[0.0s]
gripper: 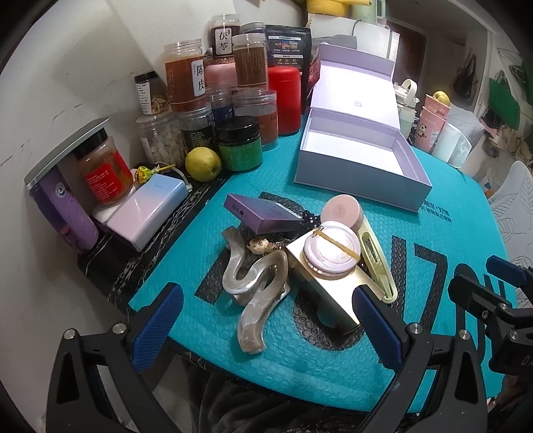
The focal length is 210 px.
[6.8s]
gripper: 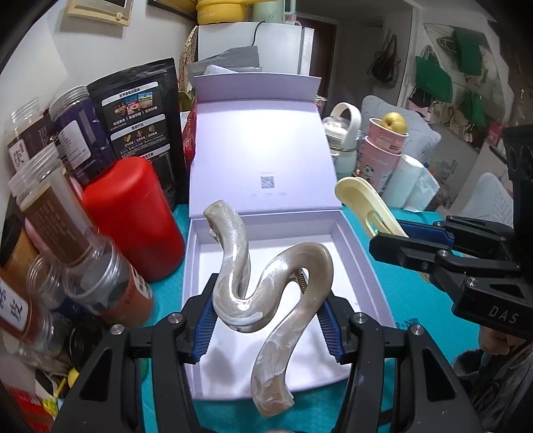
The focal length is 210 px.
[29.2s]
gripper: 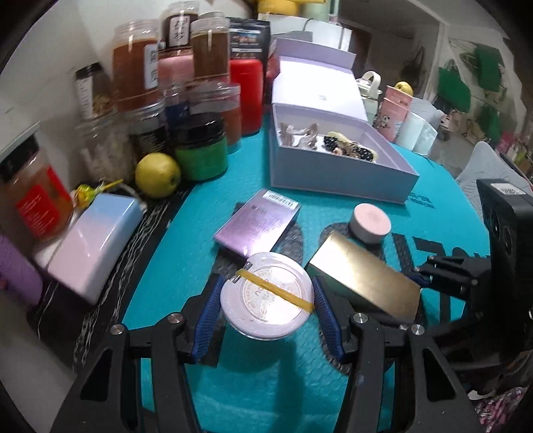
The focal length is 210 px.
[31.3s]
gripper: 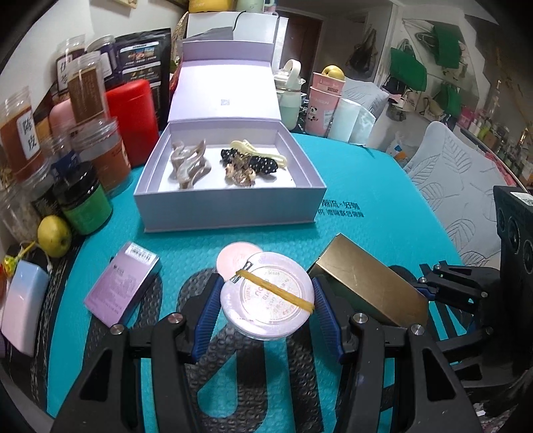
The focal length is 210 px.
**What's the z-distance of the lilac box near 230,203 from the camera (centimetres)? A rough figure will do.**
22cm

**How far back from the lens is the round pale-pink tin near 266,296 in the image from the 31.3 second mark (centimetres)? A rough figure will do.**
11cm

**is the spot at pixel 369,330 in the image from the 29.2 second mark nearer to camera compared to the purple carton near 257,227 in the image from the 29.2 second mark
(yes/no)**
Yes

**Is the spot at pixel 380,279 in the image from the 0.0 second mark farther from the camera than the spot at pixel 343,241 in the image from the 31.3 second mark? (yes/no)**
Yes

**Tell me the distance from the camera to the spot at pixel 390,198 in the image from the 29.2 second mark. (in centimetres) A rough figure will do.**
27cm

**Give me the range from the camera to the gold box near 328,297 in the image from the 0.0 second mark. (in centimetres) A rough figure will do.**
16cm

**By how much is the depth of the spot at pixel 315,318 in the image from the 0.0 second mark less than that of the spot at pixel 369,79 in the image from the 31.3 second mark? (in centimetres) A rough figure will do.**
133cm

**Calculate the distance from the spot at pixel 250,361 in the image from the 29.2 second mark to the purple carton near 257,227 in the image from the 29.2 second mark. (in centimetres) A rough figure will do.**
12cm

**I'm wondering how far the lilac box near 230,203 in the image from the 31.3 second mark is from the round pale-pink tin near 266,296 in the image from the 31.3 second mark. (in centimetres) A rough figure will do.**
13cm

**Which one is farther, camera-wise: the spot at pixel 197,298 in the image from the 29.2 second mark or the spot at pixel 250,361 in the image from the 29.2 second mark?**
The spot at pixel 250,361 in the image from the 29.2 second mark

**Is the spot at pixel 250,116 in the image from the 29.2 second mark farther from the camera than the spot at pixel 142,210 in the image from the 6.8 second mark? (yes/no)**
Yes

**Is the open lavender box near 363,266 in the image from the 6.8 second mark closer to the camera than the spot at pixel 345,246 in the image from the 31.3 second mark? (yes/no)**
No

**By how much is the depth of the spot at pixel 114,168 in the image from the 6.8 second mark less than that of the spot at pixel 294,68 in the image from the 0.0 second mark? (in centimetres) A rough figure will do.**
14cm

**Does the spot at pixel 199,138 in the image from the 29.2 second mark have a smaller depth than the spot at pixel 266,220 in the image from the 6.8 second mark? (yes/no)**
Yes

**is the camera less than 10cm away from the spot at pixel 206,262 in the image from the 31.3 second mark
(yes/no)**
No

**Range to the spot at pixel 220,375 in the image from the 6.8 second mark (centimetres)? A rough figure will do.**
18cm

